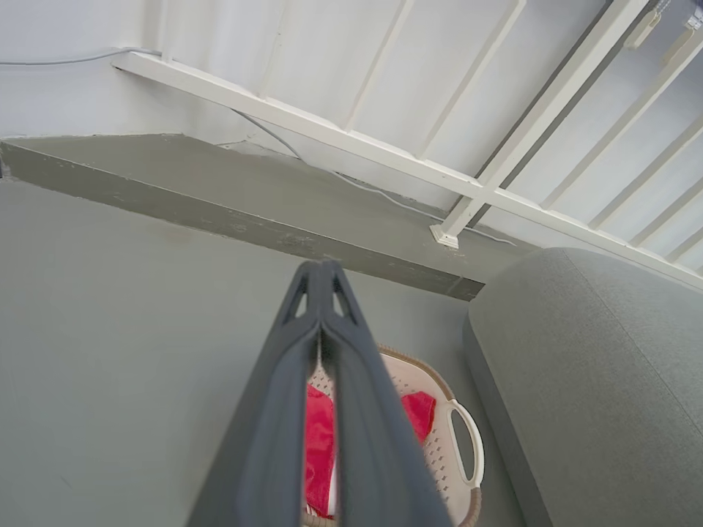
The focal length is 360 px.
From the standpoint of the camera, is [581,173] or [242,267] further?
[581,173]

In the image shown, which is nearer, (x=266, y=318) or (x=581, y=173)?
(x=266, y=318)

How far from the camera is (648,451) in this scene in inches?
16.82

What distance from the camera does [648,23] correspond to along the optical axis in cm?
73.9

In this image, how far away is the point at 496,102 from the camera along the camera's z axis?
99.0cm

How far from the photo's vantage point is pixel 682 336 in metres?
0.515

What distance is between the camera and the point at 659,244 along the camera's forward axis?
1.154m

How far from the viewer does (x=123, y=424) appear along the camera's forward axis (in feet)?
1.359

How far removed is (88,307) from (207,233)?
27.1 cm

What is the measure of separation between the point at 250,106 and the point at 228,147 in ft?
0.821

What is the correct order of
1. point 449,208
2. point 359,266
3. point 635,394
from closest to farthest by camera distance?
1. point 635,394
2. point 359,266
3. point 449,208

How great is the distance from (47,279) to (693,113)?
56.63 inches

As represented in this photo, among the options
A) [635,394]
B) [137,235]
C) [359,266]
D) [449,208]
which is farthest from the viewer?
[449,208]

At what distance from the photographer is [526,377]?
0.581 m

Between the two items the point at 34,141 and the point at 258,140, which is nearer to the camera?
the point at 34,141

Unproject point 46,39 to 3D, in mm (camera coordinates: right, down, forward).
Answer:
(-470, -349, 469)

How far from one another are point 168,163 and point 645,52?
3.681ft

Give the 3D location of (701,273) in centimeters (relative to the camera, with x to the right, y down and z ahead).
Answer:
(111.0, 3.1, 121.7)

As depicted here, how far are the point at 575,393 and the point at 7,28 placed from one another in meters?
0.948

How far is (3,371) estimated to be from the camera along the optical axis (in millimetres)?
380

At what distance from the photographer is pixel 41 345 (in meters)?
0.421

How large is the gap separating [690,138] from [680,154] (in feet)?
0.424

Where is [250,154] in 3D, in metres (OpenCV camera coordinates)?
(-0.253, -0.273, 0.861)
